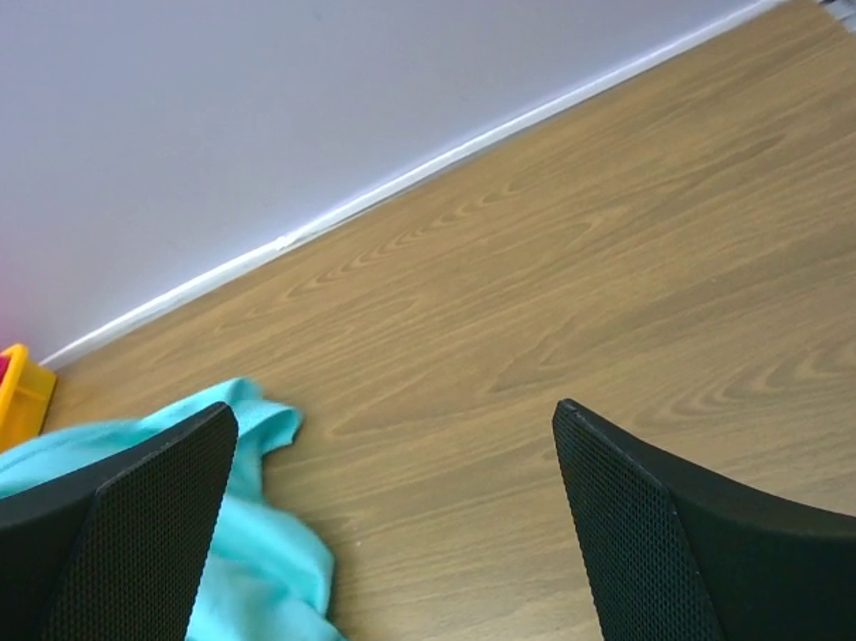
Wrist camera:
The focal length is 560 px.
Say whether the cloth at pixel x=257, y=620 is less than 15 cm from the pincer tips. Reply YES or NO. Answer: NO
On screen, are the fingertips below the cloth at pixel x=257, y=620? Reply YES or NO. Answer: NO
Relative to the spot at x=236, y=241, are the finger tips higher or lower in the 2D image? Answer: lower
